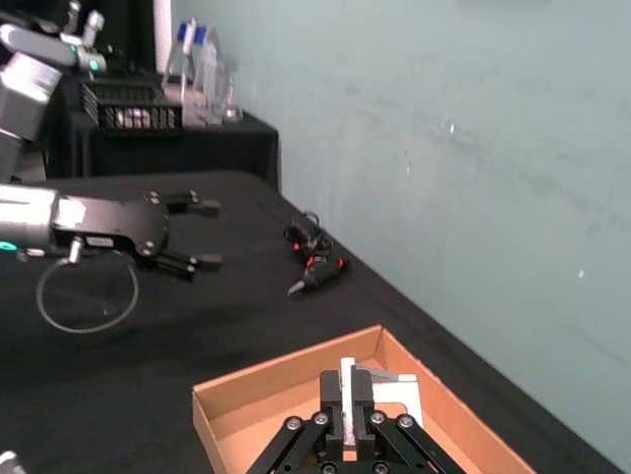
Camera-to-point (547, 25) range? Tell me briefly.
59.9 cm or so.

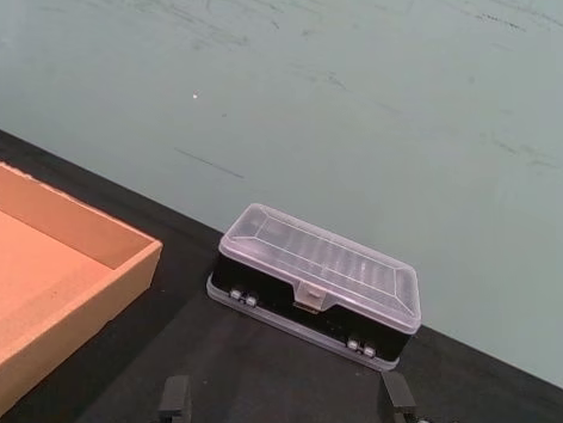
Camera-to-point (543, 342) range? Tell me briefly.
66.1 cm or so.

